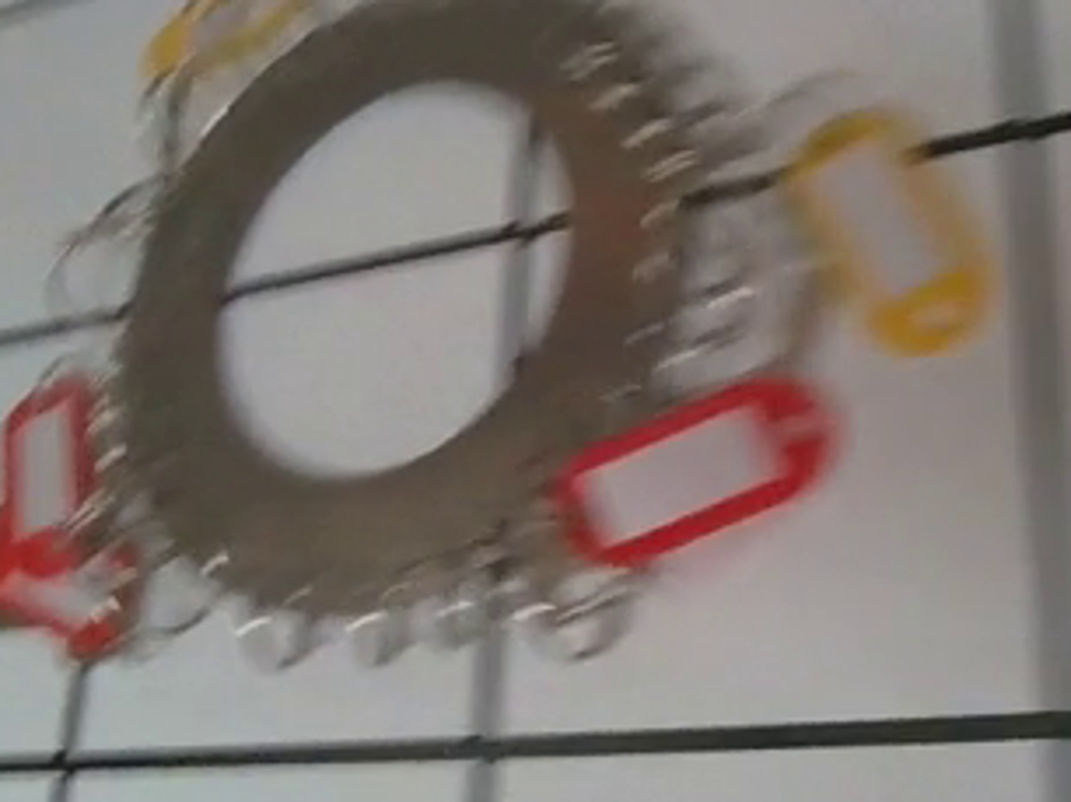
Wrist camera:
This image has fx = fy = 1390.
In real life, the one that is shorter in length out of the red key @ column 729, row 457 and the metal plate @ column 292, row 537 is the red key.
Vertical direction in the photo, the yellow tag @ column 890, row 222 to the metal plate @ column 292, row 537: down.
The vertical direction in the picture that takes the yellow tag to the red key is down.
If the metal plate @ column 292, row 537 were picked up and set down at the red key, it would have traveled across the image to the right.
